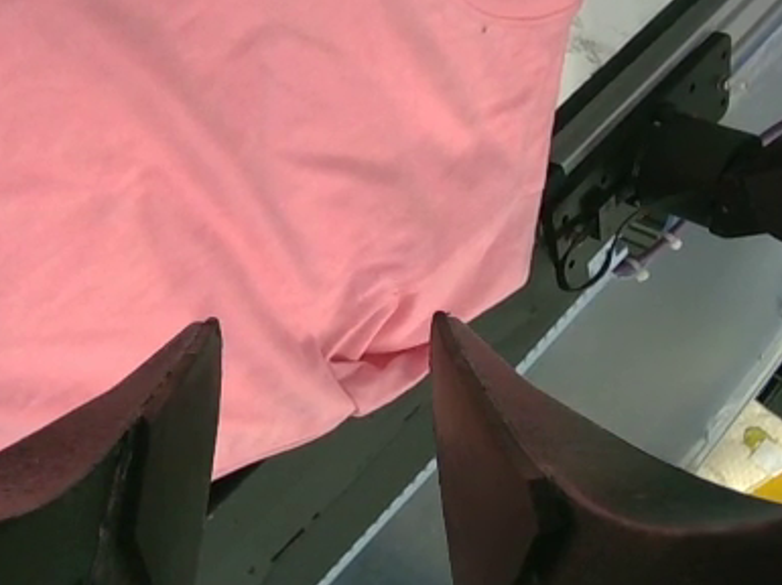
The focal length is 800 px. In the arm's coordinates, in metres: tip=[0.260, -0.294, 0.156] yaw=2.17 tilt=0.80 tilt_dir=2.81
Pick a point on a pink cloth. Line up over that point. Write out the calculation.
Pink cloth: at (82, 45)
Spot straight below the gripper: (32, 140)
Error right in the picture ≈ 0.020 m
Error up in the picture ≈ 0.028 m
Picture right, in the arm's axes = (cos(yaw), sin(yaw)) = (cos(2.17), sin(2.17)) = (-0.564, 0.826)
Picture up, in the arm's axes = (-sin(yaw), cos(yaw)) = (-0.826, -0.564)
Move = error right × picture right + error up × picture up = 0.020 × (-0.564, 0.826) + 0.028 × (-0.826, -0.564) = (-0.034, 0.001) m
Goal = tip + move = (0.260, -0.294) + (-0.034, 0.001) = (0.226, -0.293) m
Length of the move = √((-0.034)² + 0.001²) = 0.034 m
Lined up to begin with (within 0.02 m)? 0.034 ≥ 0.02, so no
